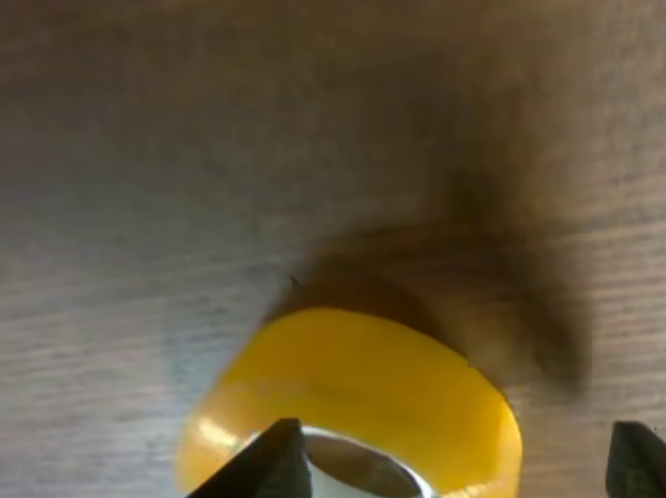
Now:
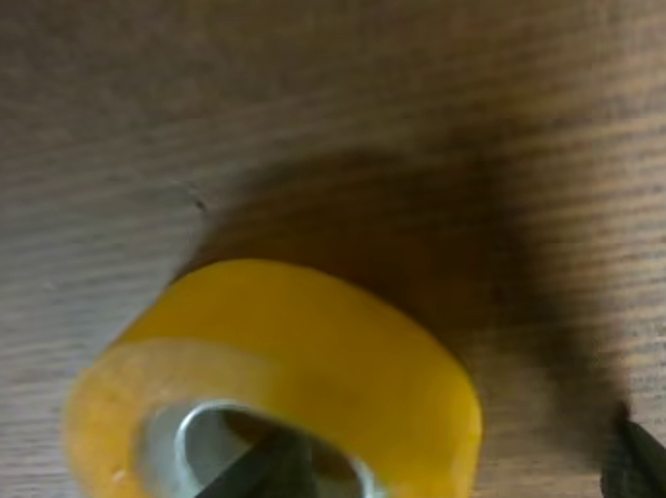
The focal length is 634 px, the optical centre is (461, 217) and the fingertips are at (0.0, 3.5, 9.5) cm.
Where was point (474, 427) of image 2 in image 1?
[516, 450]
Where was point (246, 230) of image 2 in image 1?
[330, 298]
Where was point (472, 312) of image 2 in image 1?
[516, 370]
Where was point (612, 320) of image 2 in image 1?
[632, 381]
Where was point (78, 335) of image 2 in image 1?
[177, 382]
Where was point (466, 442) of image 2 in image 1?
[509, 461]
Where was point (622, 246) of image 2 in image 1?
[641, 321]
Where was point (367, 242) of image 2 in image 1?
[429, 310]
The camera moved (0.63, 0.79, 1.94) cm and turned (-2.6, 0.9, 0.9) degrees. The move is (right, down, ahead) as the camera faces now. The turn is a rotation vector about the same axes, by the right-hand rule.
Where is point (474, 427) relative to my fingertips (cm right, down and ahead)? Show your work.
Same point in image 1: (516, 450)
Lens distortion: small
Without the rotation = (516, 450) rotated by (2.6, -0.9, -0.9) degrees = (509, 417)
Shift in x = 509 - 474 = 35 px
Pixels from centre = 509 - 461 = 48 px
Depth = (focal length * move right - pixels from centre * move ahead) / shift = (634 * 0.63 - 48 * 1.94) / 35 = (399.42 - 93.12) / 35 = 306.3 / 35 = 8.8 cm
Right of the camera = (x - centre x) * depth / focal length = (474 - 461) * 8.8 / 634 = 0.2 cm
Down from the camera = (y - centre y) * depth / focal length = (427 - 217) * 8.8 / 634 = 2.9 cm
From the fingertips = (right, down, depth) - fingertips = (0.2, 2.9, 8.8) - (0.0, 3.5, 9.5) = (0.2, -0.6, -0.7) cm
Between the fingers? yes
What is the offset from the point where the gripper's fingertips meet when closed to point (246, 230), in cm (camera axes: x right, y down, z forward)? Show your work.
Same point in image 1: (330, 298)
Lens distortion: small
Without the rotation = (330, 298) rotated by (2.6, -0.9, -0.9) degrees = (321, 271)
Shift in x = 321 - 246 = 75 px
Pixels from centre = 321 - 461 = -140 px
Depth = (focal length * move right - pixels from centre * move ahead) / shift = (634 * 0.63 - (-140) * 1.94) / 75 = (399.42 - (-271.6)) / 75 = 671.02 / 75 = 8.9 cm
Right of the camera = (x - centre x) * depth / focal length = (246 - 461) * 8.9 / 634 = -3.0 cm
Down from the camera = (y - centre y) * depth / focal length = (230 - 217) * 8.9 / 634 = 0.2 cm
From the fingertips = (right, down, depth) - fingertips = (-3.0, 0.2, 8.9) - (0.0, 3.5, 9.5) = (-3.0, -3.3, -0.6) cm
Between the fingers? no
